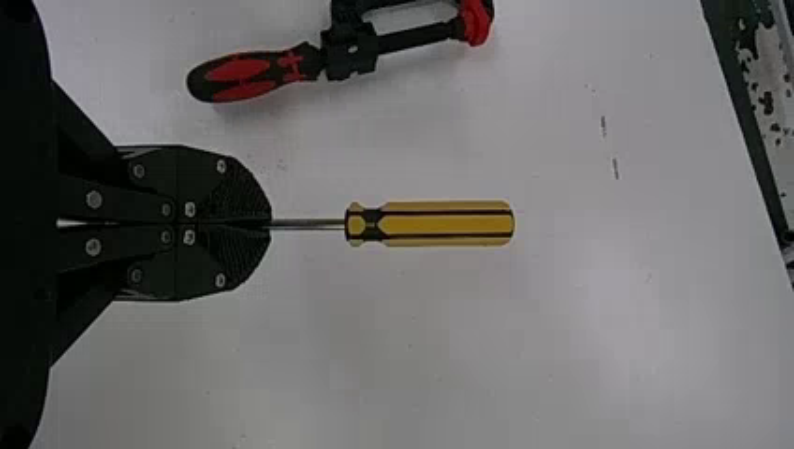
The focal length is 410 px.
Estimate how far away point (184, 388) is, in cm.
25.2
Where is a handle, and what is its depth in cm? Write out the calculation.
Pixel: (437, 223)
Endpoints: (345, 224), (514, 224)
Size in the image = 514 - 345 = 169 px
Actual size: about 8.1 cm
Distance from the camera = focal length * actual size / size in the image = 410 * 8.1 / 169 = 19.7 cm
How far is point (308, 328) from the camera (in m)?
0.270
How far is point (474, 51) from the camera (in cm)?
29.9
